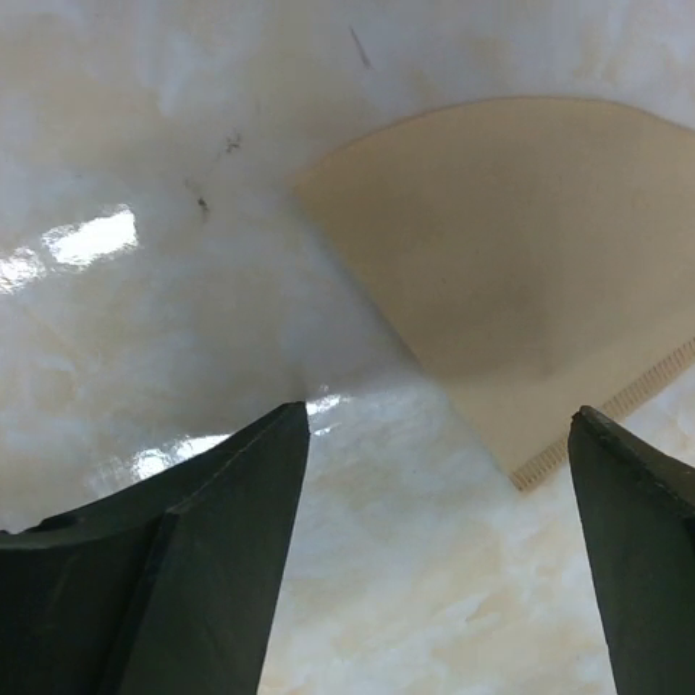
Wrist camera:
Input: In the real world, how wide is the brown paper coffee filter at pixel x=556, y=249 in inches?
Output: 3.7 inches
